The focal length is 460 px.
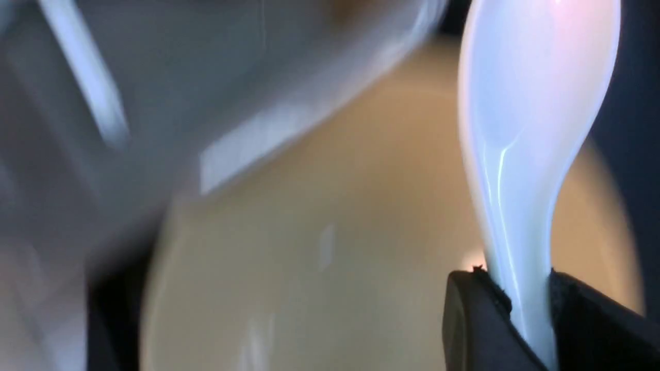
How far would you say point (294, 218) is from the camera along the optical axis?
9.11 inches

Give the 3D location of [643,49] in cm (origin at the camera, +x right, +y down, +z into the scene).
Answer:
(19.1, -8.7, 28.5)

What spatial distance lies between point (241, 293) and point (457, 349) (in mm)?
142

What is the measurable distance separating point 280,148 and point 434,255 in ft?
0.324

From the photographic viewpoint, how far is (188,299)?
21.4 centimetres

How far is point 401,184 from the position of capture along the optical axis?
0.784ft

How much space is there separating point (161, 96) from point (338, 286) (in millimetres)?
136

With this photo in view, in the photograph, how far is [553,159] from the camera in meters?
0.109

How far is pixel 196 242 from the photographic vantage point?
0.718 ft

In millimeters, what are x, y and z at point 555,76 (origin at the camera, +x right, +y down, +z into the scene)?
(52, -27, 109)

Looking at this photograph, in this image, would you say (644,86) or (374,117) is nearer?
(374,117)

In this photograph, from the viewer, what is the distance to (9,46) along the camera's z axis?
0.240 meters

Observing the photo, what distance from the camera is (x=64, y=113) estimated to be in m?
0.244

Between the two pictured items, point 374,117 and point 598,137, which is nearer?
point 374,117

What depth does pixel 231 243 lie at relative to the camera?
0.731 ft

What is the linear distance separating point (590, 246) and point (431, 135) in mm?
91

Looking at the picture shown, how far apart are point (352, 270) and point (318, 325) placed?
33mm

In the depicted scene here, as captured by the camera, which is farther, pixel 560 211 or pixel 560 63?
pixel 560 211

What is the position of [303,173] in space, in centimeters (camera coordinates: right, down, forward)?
(-1.4, -0.9, 23.0)

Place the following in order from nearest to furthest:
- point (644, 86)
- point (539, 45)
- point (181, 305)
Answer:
point (539, 45), point (181, 305), point (644, 86)

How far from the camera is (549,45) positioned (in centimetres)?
10.9

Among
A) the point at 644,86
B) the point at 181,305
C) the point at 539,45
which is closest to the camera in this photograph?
the point at 539,45
